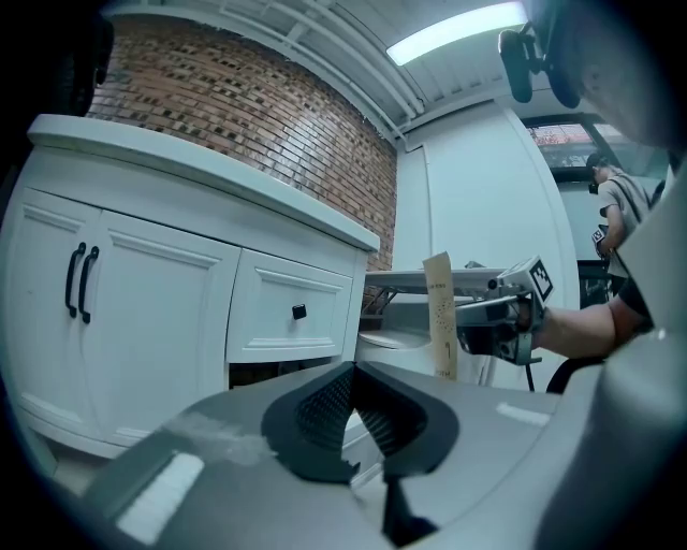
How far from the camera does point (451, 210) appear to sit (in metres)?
1.08

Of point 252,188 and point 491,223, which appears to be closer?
point 252,188

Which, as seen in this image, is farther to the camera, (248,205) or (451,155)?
(451,155)

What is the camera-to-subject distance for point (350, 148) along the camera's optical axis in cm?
108.9

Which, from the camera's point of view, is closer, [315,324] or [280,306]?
[280,306]

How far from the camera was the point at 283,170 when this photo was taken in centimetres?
76.4

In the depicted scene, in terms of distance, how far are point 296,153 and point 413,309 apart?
1.30m

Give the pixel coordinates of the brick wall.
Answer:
(247,107)

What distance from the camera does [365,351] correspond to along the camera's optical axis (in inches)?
29.79

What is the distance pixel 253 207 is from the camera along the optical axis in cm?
28.6

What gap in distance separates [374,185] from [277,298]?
130.3cm

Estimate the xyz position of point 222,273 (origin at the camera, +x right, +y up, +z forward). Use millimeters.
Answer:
(-222, 7, 252)

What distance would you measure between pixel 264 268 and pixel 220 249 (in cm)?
9.0

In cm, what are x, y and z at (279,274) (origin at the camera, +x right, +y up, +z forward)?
(-13.7, 0.6, 32.3)

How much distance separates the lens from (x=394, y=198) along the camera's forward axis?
145.3 cm

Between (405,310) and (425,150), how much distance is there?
1569mm

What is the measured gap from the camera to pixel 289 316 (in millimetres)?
338

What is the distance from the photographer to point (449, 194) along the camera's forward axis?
1106mm
